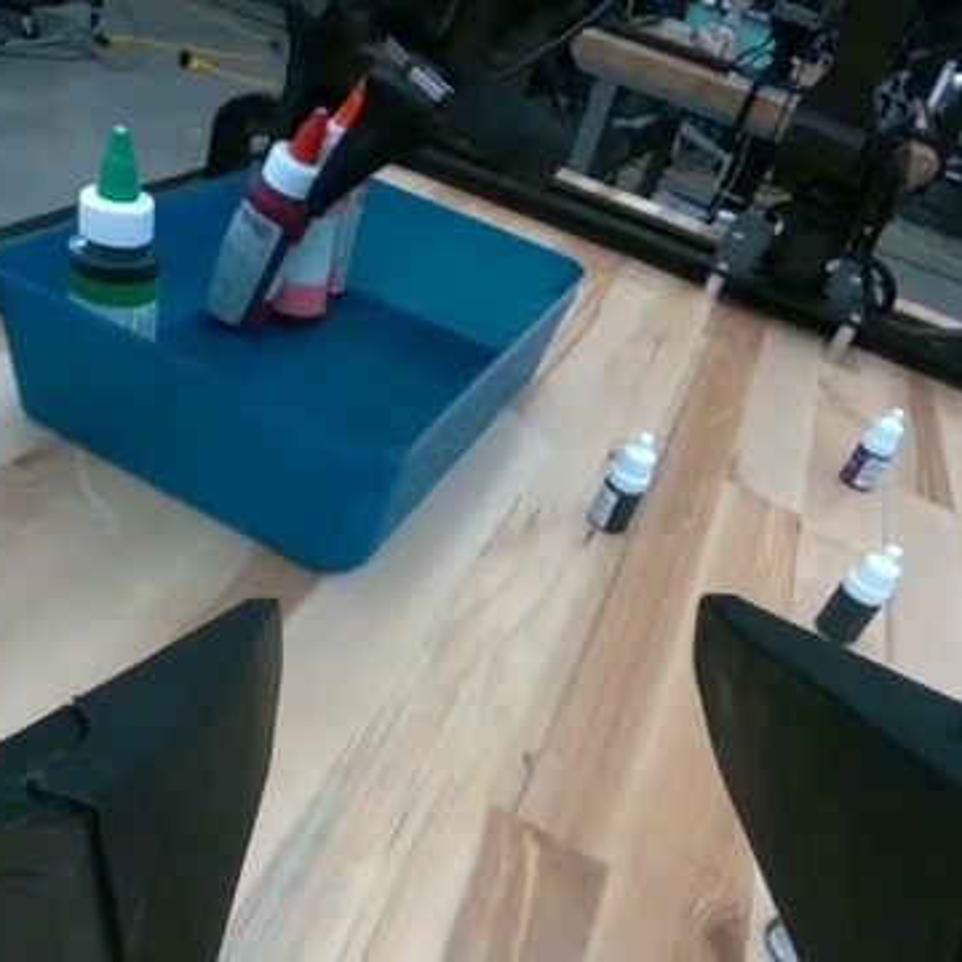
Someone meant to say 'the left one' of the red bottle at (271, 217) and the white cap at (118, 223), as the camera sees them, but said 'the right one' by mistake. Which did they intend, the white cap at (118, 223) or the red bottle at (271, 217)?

The white cap

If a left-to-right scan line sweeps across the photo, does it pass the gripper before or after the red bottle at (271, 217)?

After

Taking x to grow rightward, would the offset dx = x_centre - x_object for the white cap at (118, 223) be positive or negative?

Positive

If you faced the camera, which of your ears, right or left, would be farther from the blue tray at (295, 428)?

Left

